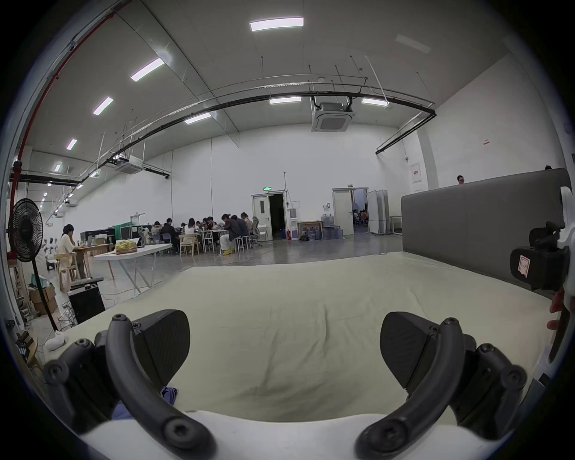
<question>I need the actual distance from the surface at column 351, row 202 to the surface at column 207, row 96, not the on-screen one. Reply in plain English.</question>
<answer>Somewhere around 23.5 feet.</answer>
<question>I need the actual distance from the surface at column 153, row 148 to the surface at column 157, row 231, not the on-screen one. Reply in plain English.</question>
<answer>Somewhere around 17.0 feet.</answer>
<question>I need the actual distance from the surface at column 358, row 216 to the surface at column 370, row 367, not the on-screen one. Reply in plain English.</question>
<answer>Somewhere around 27.7 feet.</answer>
<question>Taking 10 feet as the threshold, is the surface at column 351, row 202 beyond it from the camera? Write 1 for yes and 0 for no.</question>
<answer>1</answer>
